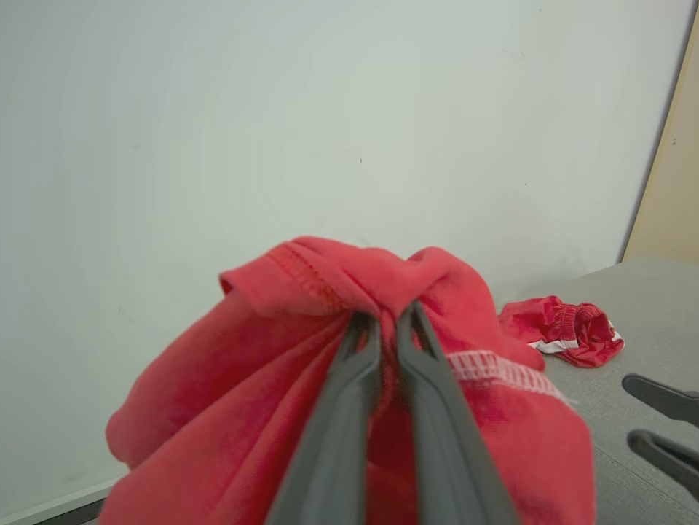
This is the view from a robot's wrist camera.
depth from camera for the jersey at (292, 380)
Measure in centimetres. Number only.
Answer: 9.0
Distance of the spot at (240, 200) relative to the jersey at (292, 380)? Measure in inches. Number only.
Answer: 21.3
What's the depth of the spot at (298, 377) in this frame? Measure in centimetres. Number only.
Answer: 8.9
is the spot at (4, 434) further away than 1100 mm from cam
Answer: No
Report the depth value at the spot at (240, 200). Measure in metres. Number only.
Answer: 0.590
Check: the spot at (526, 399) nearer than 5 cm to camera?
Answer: No
